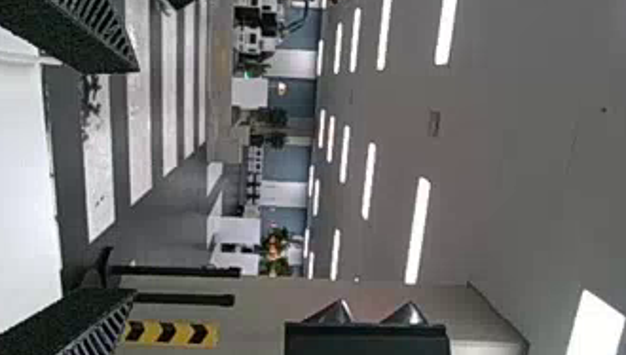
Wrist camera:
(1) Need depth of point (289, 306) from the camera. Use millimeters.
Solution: Point (289, 306) sits about 2801 millimeters away.
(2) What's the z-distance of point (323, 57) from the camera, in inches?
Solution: It's 535.0 inches away.
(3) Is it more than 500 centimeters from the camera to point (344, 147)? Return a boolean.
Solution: true
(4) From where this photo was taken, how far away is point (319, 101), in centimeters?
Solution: 1379.2 centimeters from the camera.
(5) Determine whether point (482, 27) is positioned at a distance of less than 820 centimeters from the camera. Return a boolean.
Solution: true
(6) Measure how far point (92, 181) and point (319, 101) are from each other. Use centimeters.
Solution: Roughly 1178.8 centimeters in a straight line.
